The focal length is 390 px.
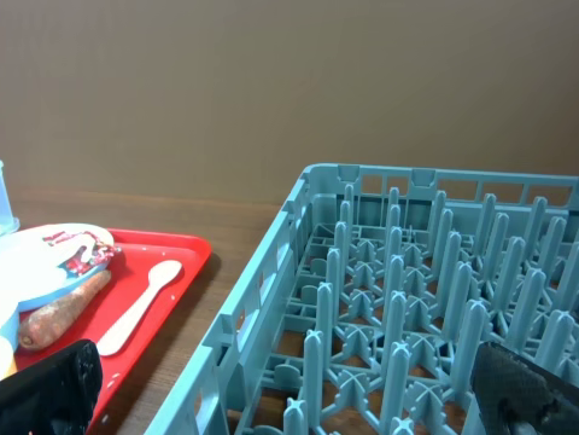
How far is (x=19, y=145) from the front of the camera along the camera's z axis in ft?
2.35

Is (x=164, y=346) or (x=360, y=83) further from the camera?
(x=360, y=83)

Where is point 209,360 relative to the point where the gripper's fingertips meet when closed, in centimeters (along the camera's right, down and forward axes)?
(-4.4, 4.6, 12.5)

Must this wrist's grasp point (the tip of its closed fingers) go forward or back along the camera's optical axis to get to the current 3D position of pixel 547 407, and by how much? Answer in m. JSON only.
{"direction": "back", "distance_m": 0.025}

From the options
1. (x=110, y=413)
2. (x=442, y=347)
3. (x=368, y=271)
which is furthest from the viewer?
(x=368, y=271)

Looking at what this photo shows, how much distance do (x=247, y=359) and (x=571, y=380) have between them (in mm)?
237

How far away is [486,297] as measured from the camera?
0.41m

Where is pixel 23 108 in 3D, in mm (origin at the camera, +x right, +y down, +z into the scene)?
(-470, -193, 682)

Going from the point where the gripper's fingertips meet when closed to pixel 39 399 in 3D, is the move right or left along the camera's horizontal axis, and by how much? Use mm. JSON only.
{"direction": "left", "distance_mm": 46}

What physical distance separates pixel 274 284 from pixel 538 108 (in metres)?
0.44

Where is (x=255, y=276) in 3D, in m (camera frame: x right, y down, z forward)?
(-0.026, 0.044, 0.295)

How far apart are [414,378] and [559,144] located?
425mm

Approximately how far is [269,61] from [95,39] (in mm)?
281

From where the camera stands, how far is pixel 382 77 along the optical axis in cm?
54.9

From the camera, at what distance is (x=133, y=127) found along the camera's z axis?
0.66m

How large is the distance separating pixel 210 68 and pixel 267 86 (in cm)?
9.1

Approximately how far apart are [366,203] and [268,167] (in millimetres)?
187

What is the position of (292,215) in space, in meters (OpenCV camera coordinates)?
(0.003, -0.002, 0.418)

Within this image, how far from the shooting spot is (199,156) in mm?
653

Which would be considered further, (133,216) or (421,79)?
(133,216)

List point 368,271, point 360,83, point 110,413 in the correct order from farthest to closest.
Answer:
1. point 360,83
2. point 368,271
3. point 110,413

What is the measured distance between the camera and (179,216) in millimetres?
621

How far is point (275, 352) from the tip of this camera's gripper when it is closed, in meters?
0.27

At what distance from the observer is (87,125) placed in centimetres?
67.0

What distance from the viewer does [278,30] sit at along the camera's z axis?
21.69 inches

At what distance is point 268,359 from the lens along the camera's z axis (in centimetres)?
32.7
